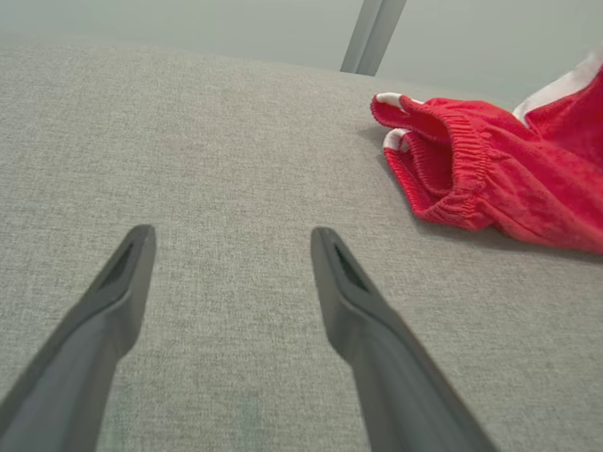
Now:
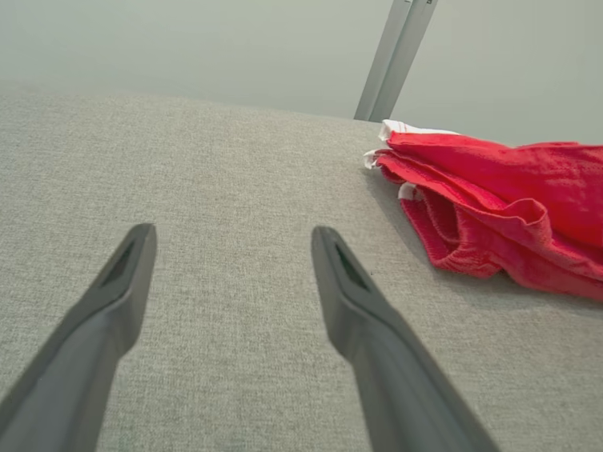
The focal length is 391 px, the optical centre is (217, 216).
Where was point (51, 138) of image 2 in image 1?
[0, 83]
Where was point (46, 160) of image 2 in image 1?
out of view
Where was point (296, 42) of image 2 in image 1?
out of view
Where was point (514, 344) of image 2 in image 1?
[498, 302]
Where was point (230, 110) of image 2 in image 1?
[203, 57]
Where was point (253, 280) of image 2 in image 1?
[218, 235]
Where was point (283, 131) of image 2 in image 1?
[260, 79]
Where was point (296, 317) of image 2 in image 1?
[264, 275]
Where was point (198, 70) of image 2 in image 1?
[175, 19]
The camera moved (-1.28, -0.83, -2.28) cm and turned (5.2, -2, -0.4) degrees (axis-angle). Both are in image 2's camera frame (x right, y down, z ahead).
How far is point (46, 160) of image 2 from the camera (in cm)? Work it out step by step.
In image 1: out of view, so can't triangulate
Depth ≈ 29.2 cm
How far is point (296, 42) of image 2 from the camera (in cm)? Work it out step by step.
In image 1: out of view, so can't triangulate
Depth ≈ 67.8 cm
